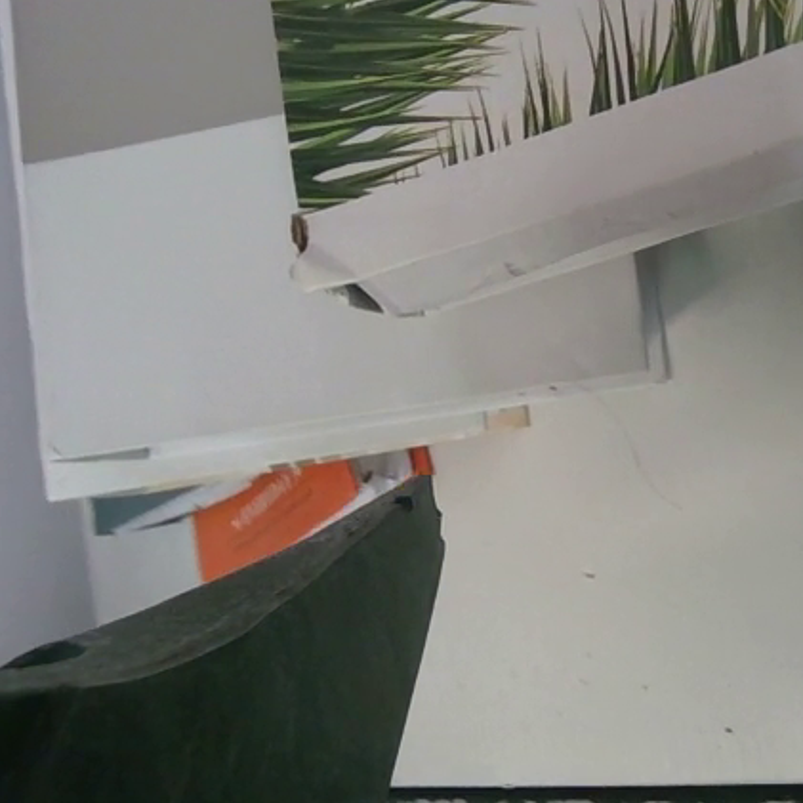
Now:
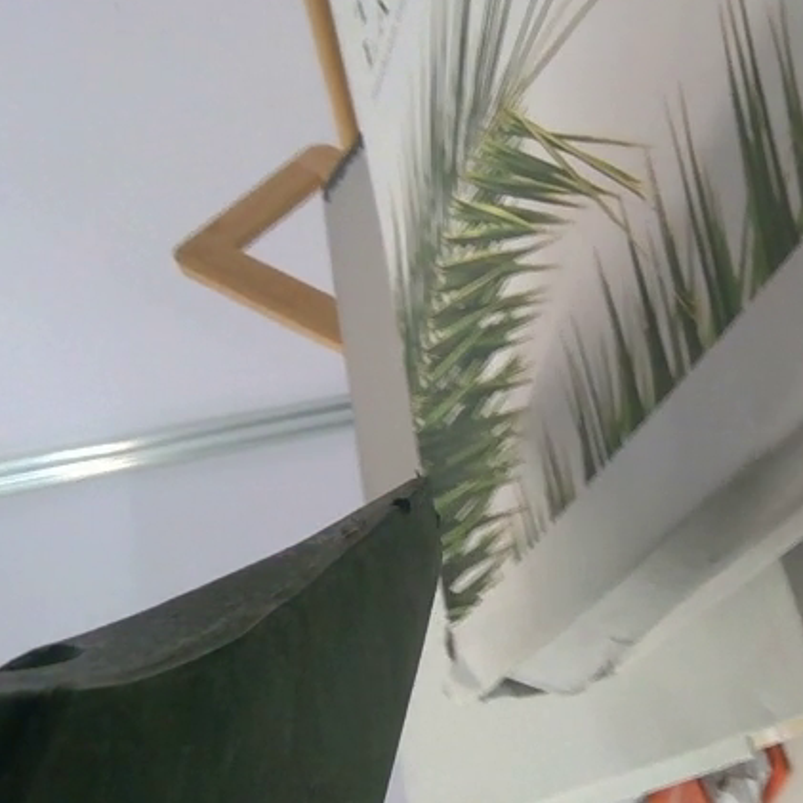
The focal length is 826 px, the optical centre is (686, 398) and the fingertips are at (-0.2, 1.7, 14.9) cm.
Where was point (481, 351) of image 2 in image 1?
out of view
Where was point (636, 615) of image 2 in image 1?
[552, 246]
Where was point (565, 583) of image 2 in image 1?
[509, 197]
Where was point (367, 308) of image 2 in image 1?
out of view
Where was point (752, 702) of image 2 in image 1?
[567, 360]
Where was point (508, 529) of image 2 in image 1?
[441, 132]
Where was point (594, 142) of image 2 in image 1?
out of view
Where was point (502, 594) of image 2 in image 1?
[411, 191]
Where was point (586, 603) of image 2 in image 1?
[517, 221]
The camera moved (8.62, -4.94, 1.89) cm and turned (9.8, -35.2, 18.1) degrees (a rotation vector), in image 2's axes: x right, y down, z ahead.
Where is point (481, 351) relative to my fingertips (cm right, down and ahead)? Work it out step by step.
Same point in image 1: out of view, so can't triangulate
Depth by eye ≈ 17.0 cm
Right of the camera = (x − centre x) × depth / focal length = (481 − 686) × 17.0 / 826 = -4.2 cm
Down from the camera = (y − centre y) × depth / focal length = (351 − 398) × 17.0 / 826 = -1.0 cm
From the fingertips = (right, down, depth) − fingertips = (-4.2, -1.0, 17.0) − (-0.2, 1.7, 14.9) = (-4.0, -2.7, 2.1) cm
Would closing now pinch that exact spot? no
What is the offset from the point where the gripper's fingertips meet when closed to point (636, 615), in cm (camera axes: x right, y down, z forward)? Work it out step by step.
Same point in image 1: (552, 246)
Lens distortion: small
With the camera's turn undone = (552, 246) rotated by (-9.8, 35.2, -18.1) degrees = (1056, 351)
Parallax in x = 1056 − 636 = 420 px
Pixels from centre = 1056 − 686 = 370 px
Depth = (focal length × move right − pixels from centre × move ahead) / parallax = (826 × 8.62 − 370 × 1.89) / 420 = (7120.12 − 699.3) / 420 = 6420.82 / 420 = 15.3 cm
Right of the camera = (x − centre x) × depth / focal length = (636 − 686) × 15.3 / 826 = -0.9 cm
Down from the camera = (y − centre y) × depth / focal length = (615 − 398) × 15.3 / 826 = 4.0 cm
From the fingertips = (right, down, depth) − fingertips = (-0.9, 4.0, 15.3) − (-0.2, 1.7, 14.9) = (-0.7, 2.3, 0.4) cm
Would closing now pinch that exact spot? maybe
